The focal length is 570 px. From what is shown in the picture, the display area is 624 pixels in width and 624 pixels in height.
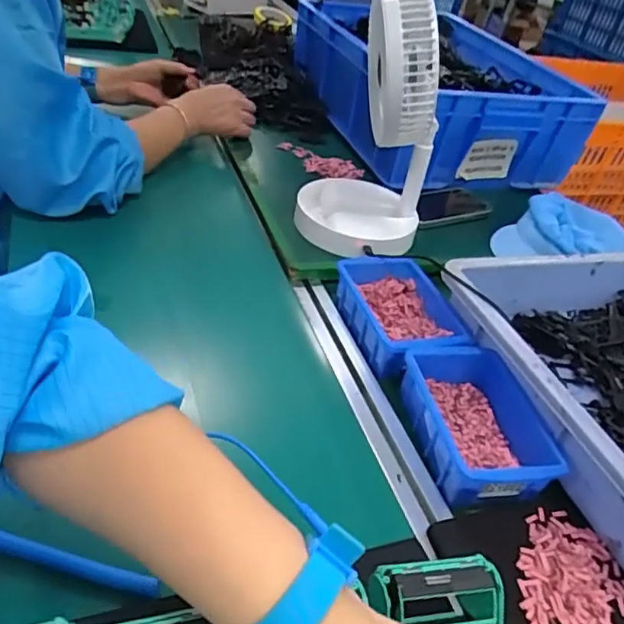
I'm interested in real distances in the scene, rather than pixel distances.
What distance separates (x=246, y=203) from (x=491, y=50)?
0.550 m

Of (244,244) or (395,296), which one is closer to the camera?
(395,296)

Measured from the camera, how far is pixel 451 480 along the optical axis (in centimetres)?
45.3

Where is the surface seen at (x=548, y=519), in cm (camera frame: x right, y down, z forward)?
(18.8, 16.5, 45.4)

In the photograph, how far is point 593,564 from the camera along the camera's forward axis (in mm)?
423

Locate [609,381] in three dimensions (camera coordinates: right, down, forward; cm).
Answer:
(28.9, 6.7, 56.1)

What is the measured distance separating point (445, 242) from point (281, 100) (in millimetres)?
431

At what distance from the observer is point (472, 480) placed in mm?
433

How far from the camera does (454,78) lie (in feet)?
2.942

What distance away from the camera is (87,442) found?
0.830 ft

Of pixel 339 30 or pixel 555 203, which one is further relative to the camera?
pixel 339 30

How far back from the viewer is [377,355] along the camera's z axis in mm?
564

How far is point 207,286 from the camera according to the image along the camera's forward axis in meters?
0.932

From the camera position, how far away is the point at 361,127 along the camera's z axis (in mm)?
913

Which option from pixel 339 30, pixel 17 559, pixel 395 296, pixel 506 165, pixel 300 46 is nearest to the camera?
pixel 17 559

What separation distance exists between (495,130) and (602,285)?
267 millimetres

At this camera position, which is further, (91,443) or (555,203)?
(555,203)

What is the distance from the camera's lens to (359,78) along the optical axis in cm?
92.4

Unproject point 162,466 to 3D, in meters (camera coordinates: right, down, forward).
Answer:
(-0.069, 0.071, 0.257)

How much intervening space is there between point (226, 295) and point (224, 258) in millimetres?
69

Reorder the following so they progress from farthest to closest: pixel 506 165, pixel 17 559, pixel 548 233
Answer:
pixel 506 165
pixel 548 233
pixel 17 559

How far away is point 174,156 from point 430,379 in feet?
1.753

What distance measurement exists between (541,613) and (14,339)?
37.9cm
